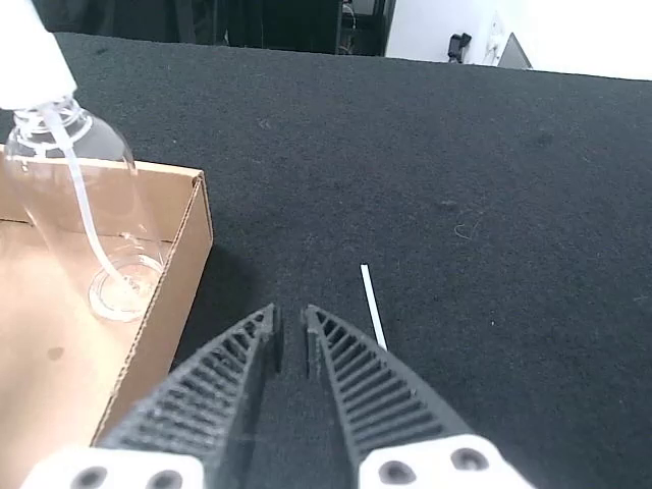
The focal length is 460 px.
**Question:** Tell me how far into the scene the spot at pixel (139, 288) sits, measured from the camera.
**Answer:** 230 mm

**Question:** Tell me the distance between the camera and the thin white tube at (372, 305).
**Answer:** 261 mm

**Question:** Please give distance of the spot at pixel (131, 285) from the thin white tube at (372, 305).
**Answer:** 127 mm

